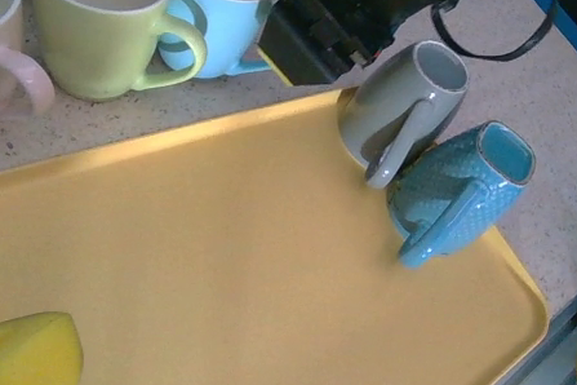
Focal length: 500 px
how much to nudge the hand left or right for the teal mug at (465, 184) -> right 9.7 centimeters
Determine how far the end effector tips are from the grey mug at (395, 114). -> 30.8 centimeters
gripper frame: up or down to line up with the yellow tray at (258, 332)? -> down
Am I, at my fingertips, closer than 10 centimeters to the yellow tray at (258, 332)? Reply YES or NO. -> NO
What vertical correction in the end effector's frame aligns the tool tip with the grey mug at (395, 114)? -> down 7.3 centimeters
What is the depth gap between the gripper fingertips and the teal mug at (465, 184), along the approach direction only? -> 24.2 centimeters
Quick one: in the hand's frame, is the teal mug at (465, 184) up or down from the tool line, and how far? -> down 10.4 centimeters
